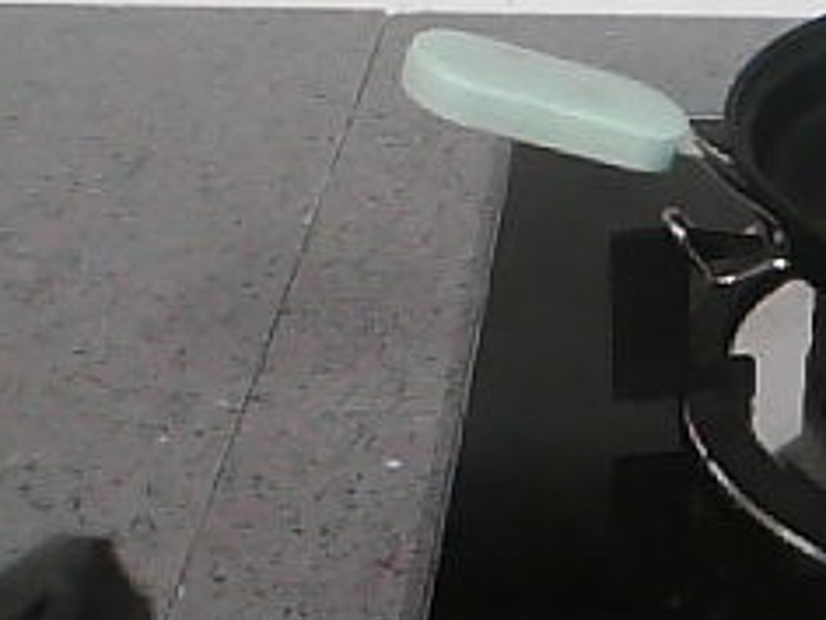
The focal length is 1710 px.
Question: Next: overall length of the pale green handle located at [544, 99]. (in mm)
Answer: 64mm

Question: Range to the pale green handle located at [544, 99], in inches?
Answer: 14.6in

